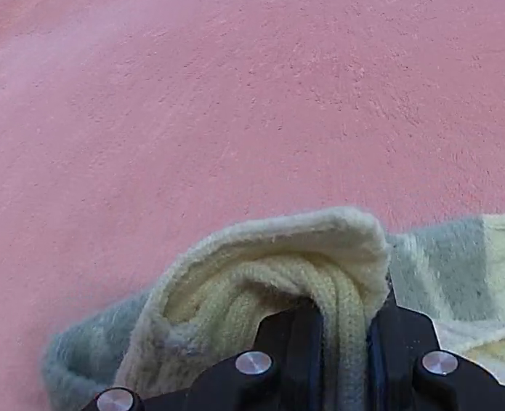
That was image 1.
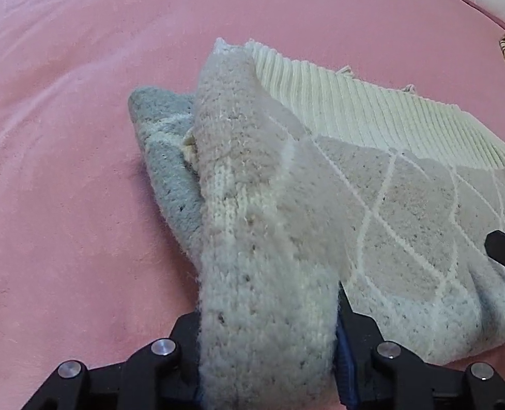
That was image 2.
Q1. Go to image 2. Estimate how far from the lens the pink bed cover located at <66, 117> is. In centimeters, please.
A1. 23.2

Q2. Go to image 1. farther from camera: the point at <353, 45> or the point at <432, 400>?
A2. point at <353, 45>

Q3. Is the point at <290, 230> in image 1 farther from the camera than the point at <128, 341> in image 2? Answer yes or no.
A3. no

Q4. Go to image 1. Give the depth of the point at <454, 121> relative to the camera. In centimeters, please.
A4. 18.8

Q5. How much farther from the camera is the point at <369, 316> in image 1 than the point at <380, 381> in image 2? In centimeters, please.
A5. 4.1

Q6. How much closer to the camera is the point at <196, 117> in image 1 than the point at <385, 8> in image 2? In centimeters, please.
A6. 27.7

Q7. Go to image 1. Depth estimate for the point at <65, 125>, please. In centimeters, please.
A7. 17.4

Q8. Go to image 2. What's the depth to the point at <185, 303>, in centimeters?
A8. 18.5

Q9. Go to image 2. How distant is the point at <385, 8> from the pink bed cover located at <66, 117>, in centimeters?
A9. 53.4

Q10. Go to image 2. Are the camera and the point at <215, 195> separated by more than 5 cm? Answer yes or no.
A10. yes

